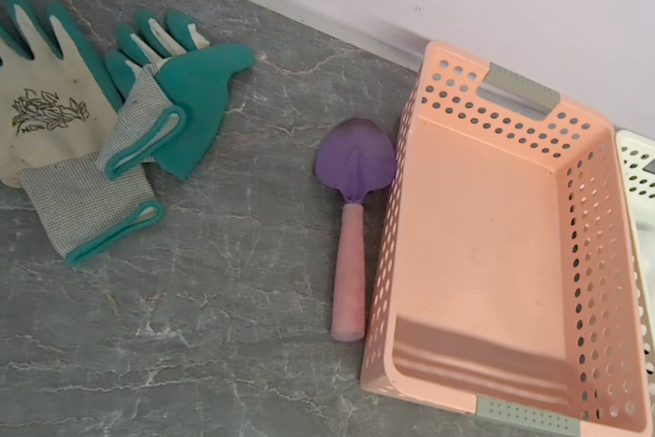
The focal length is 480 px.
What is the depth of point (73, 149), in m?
0.34
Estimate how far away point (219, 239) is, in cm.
37.1
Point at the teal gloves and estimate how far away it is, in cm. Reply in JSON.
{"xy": [37, 112], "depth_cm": 34.3}
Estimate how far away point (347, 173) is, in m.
0.41
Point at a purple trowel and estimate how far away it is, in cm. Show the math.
Pixel: (353, 208)
Edge pixels: (355, 118), (355, 340)
Size in pixels = 340 - 118 = 222 px
Real size: about 19.6 cm
Depth = focal length * real size / size in pixels = 480 * 19.6 / 222 = 42.4 cm
